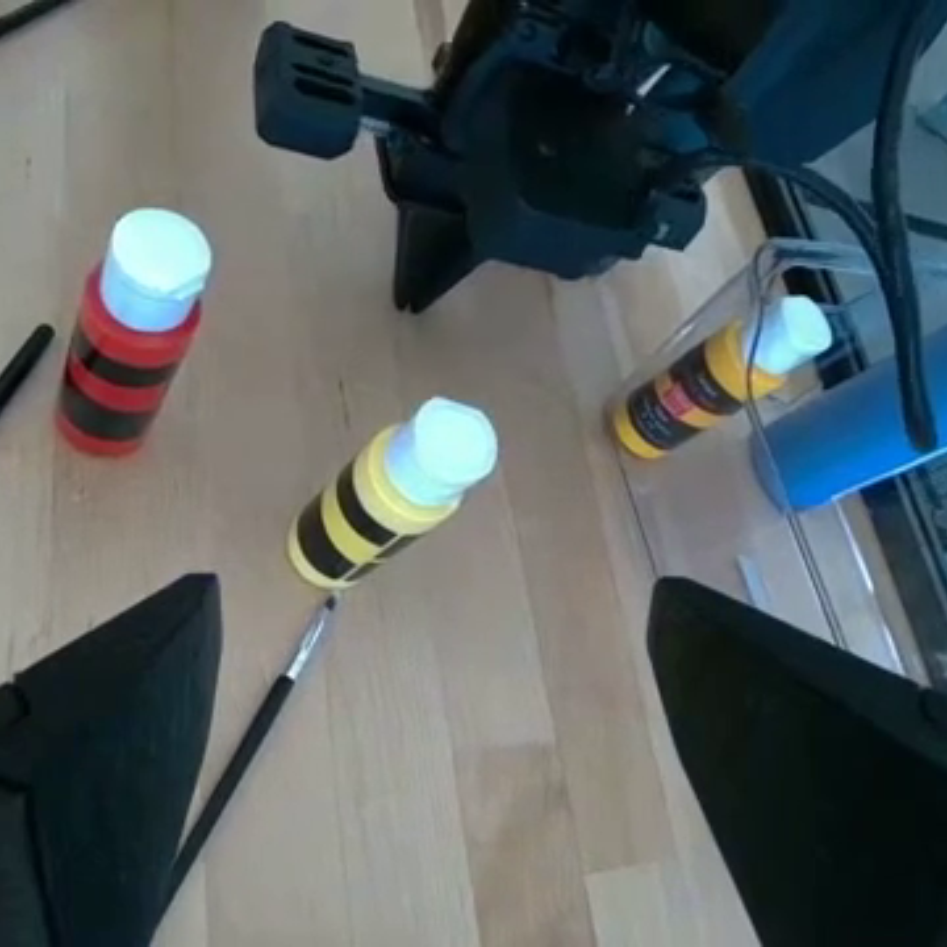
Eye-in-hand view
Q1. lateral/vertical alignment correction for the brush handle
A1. Approximately 5.2 centimetres to the left and 13.1 centimetres down.

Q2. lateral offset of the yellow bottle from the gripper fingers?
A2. Something like 13.6 centimetres to the right.

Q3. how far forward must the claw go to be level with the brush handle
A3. That'd be 12.8 centimetres.

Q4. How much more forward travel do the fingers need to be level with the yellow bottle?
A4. About 25.4 centimetres, forward only.

